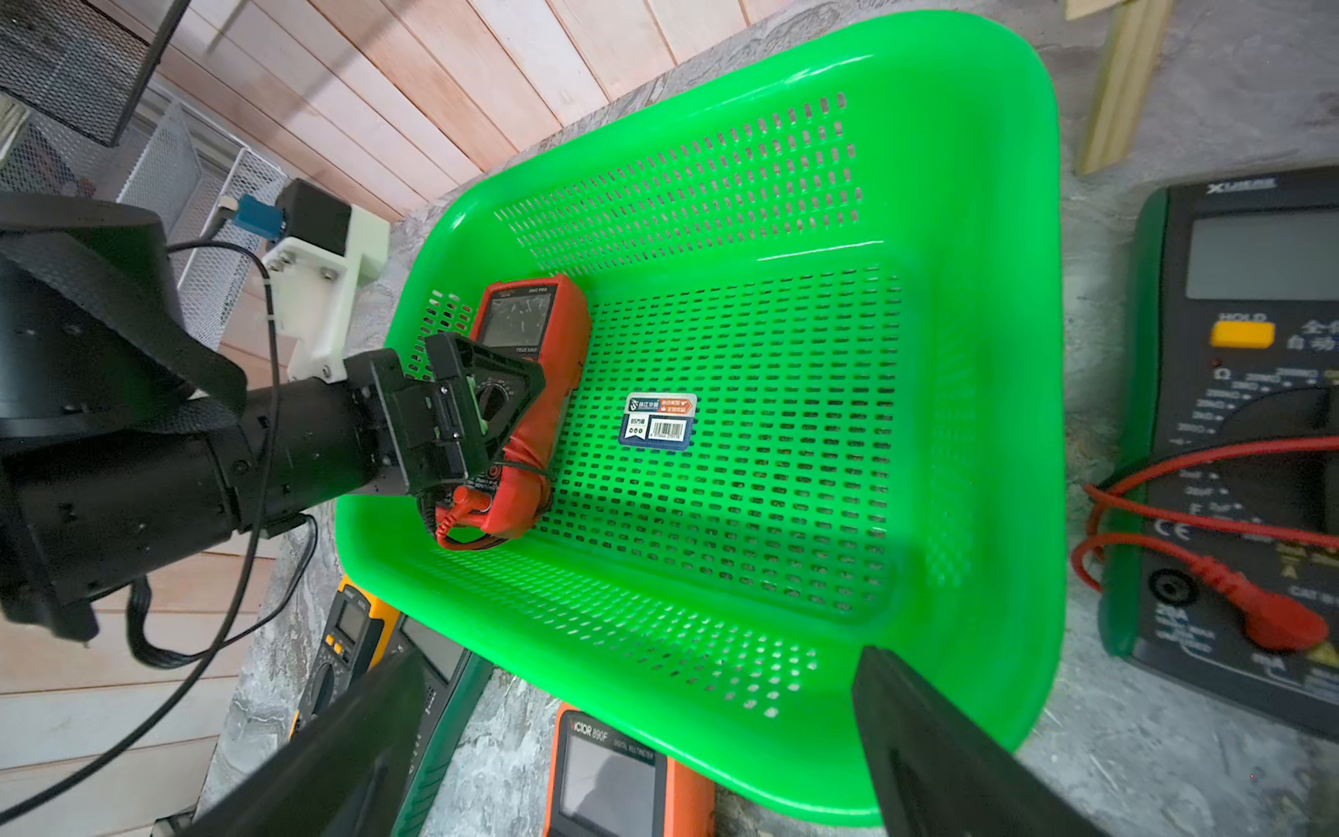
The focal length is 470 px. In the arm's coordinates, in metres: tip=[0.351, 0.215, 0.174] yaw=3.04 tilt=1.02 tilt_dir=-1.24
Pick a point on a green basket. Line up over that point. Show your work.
Green basket: at (1015, 305)
Where the gripper would land: (814, 659)
Gap right in the picture ~ 0.085 m
Gap up in the picture ~ 0.090 m
Picture right, in the arm's axes = (cos(yaw), sin(yaw)) = (cos(3.04), sin(3.04)) = (-0.995, 0.101)
Picture up, in the arm's axes = (-sin(yaw), cos(yaw)) = (-0.101, -0.995)
Move = gap right * picture right + gap up * picture up = 0.085 * (-0.995, 0.101) + 0.090 * (-0.101, -0.995) = (-0.094, -0.081) m
Goal = tip + move = (0.351, 0.215) + (-0.094, -0.081) = (0.257, 0.134) m
Length of the move = sqrt((-0.094)**2 + (-0.081)**2) = 0.124 m
Lined up to begin with (within 0.02 m)? 0.124 >= 0.02, so no
